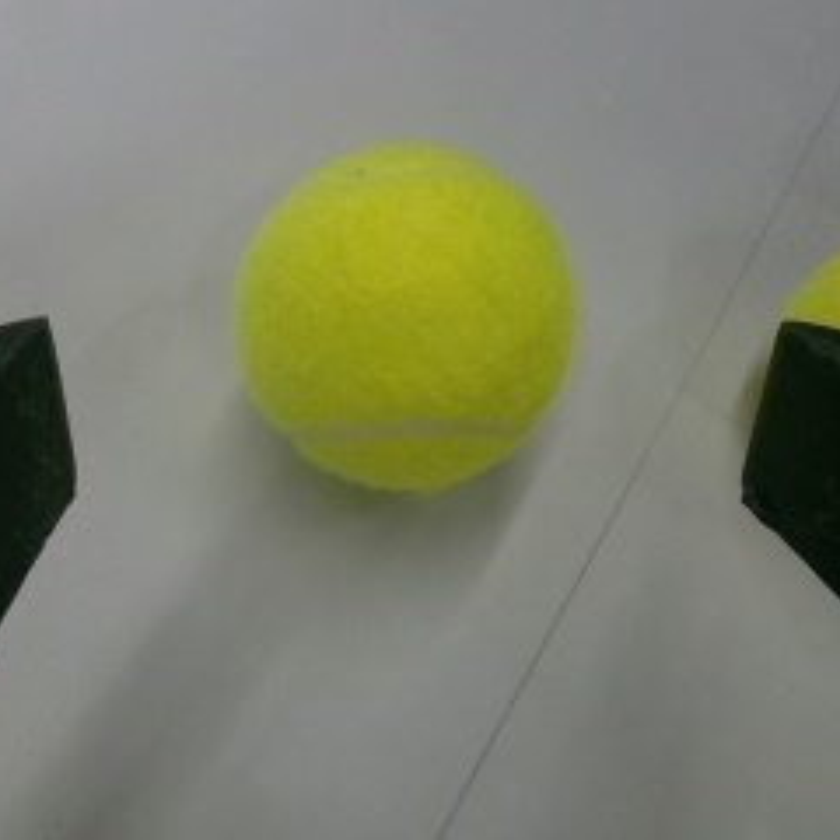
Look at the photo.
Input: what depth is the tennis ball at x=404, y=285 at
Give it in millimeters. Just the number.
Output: 119
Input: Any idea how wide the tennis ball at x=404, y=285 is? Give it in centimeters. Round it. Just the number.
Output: 6
